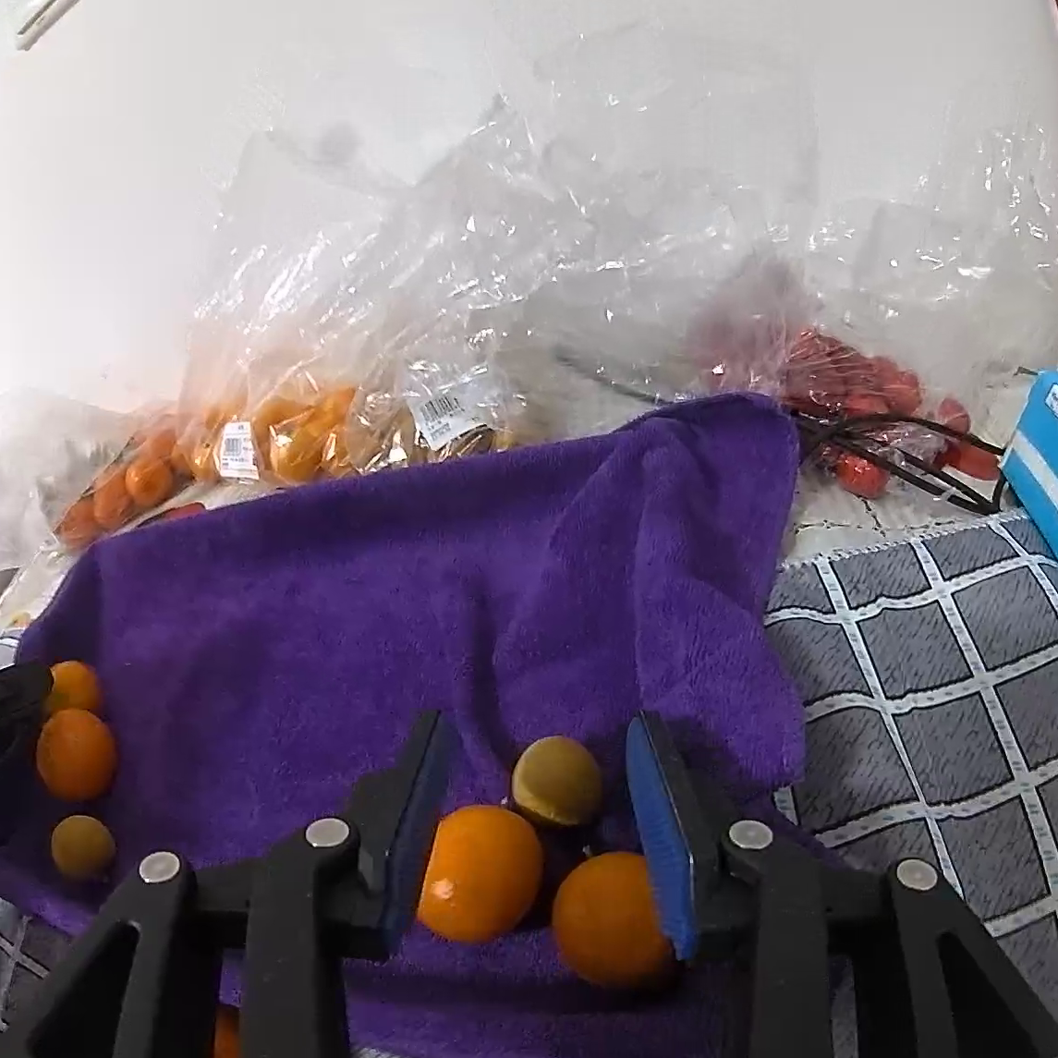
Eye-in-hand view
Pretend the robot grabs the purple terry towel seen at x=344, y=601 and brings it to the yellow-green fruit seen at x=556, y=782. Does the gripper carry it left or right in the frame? Right
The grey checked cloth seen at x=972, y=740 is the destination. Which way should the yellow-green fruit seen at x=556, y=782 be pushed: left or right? Right
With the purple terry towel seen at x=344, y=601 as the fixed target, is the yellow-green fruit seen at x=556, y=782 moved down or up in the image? Up
